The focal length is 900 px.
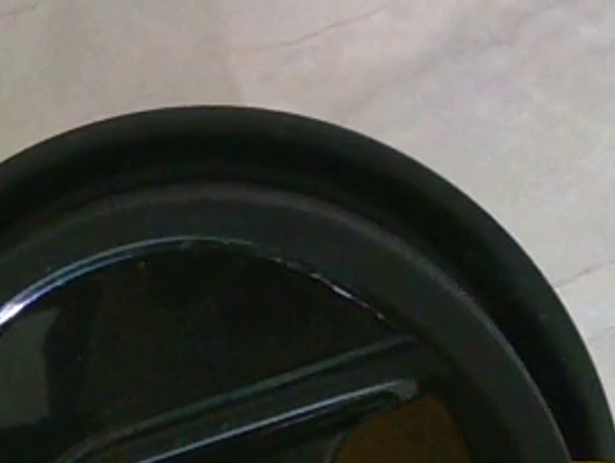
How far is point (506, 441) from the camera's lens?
84mm

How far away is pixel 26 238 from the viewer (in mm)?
81

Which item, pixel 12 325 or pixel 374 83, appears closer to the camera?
pixel 12 325

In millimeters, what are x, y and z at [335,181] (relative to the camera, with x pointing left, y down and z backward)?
(-3, -5, -93)

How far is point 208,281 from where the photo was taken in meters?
0.085

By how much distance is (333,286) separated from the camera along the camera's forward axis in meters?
0.084

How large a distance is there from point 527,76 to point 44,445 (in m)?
0.160

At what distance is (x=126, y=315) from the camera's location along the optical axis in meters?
0.084

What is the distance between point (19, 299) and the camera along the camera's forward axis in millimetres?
81

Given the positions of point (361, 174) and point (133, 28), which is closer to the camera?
point (361, 174)

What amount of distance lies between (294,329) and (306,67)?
0.427ft

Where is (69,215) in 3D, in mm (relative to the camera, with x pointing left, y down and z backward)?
(22, -1, -82)

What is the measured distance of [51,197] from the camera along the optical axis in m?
0.092

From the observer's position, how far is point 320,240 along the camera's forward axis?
8.3cm

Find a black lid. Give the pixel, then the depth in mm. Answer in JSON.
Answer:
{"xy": [206, 450], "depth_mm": 85}

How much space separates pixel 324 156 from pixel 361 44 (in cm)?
12.2
